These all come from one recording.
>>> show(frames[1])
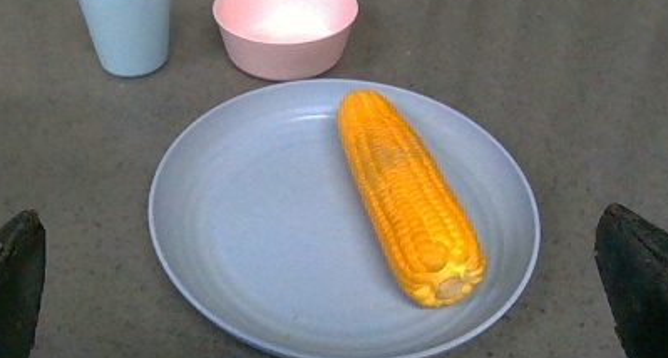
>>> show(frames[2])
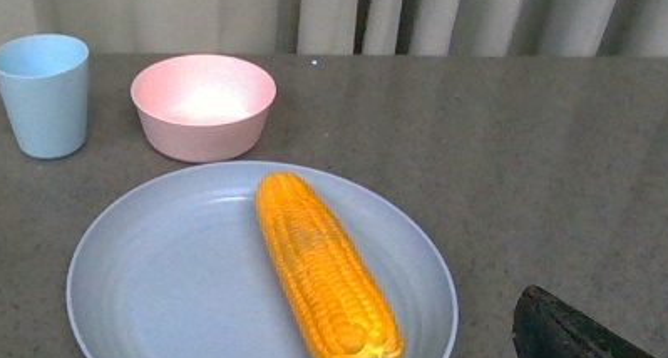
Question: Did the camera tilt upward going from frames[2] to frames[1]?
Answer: No

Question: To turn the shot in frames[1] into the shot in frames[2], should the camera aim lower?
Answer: No

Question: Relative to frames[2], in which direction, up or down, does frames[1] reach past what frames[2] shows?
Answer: Down

